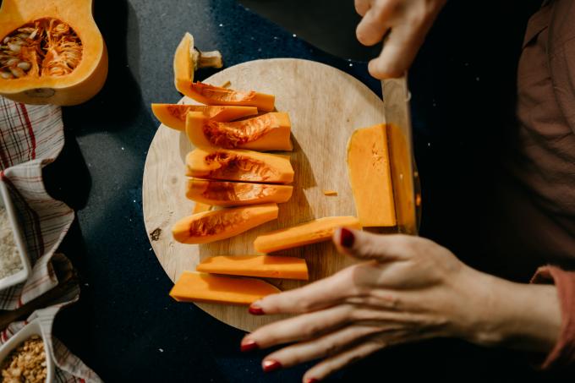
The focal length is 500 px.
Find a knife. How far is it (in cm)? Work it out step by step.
Location: (402, 155)
Opposite edges: (393, 79), (410, 233)
Span in pixels = √((410 - 393)² + (233 - 79)²) = 155 px
Physical span ≈ 12.2 cm
Depth = focal length × physical span / span in pixels = 500 × 12.2 / 155 = 39.4 cm
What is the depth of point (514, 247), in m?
0.461
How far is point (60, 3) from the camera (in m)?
0.477
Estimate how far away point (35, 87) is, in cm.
46.2
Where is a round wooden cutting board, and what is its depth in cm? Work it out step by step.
Location: (312, 165)
Opposite edges: (170, 276), (353, 79)
Span in pixels = √((353 - 170)² + (276 - 79)²) = 269 px
Physical span ≈ 25.5 cm
Depth = focal length × physical span / span in pixels = 500 × 25.5 / 269 = 47.4 cm
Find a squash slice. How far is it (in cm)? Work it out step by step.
Location: (256, 266)
Opposite edges: (199, 264), (307, 269)
Span in pixels = √((307 - 199)² + (269 - 264)²) = 108 px
Physical span ≈ 9.7 cm
Depth = focal length × physical span / span in pixels = 500 × 9.7 / 108 = 44.9 cm
